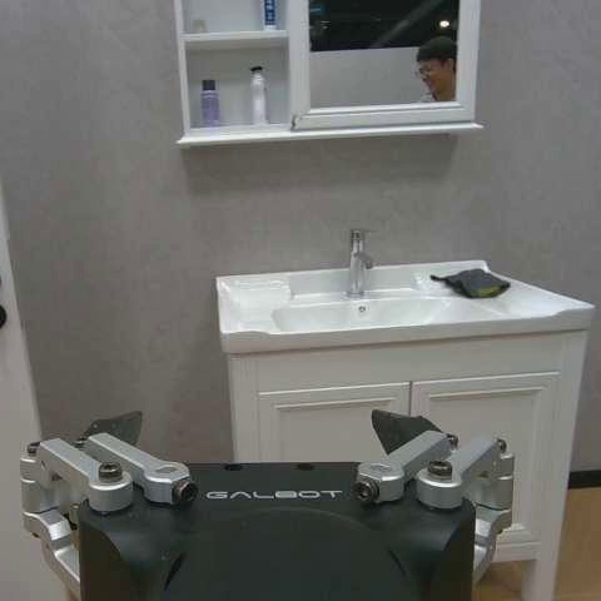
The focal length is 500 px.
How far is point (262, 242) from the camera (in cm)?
143.3
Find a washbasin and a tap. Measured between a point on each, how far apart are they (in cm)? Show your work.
Washbasin: pixel (298, 309), depth: about 134.5 cm
Tap: pixel (362, 262), depth: about 137.3 cm
Gap in the image plane: about 22.5 cm
Depth gap = 137.3 - 134.5 = 2.8 cm
Distance = sqrt(gap in the image plane^2 + depth gap^2) = sqrt(22.5^2 + 2.8^2) = 22.7 cm
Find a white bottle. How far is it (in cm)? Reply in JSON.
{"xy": [259, 84], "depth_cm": 127.4}
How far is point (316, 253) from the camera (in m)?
1.451
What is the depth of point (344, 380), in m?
1.049
